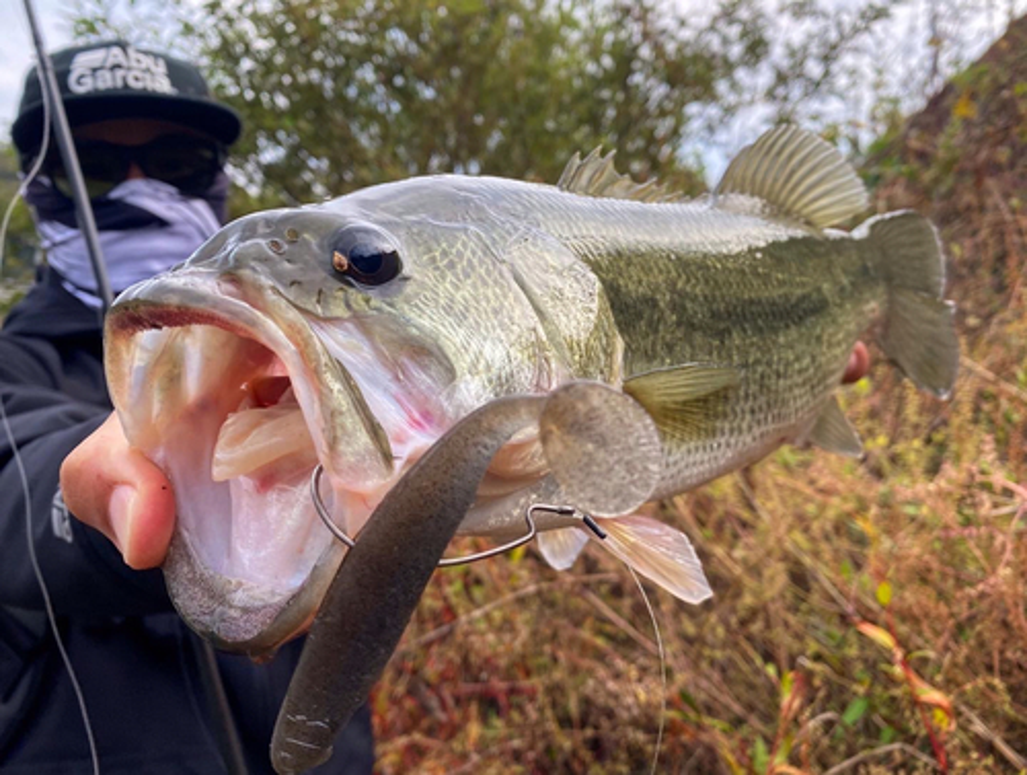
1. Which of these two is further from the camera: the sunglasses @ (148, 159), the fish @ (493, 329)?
sunglasses
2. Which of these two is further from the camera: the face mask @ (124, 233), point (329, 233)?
face mask @ (124, 233)
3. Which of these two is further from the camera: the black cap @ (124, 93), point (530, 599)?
point (530, 599)
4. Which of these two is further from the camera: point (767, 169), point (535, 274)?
point (767, 169)
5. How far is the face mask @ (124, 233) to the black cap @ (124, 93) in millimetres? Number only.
110
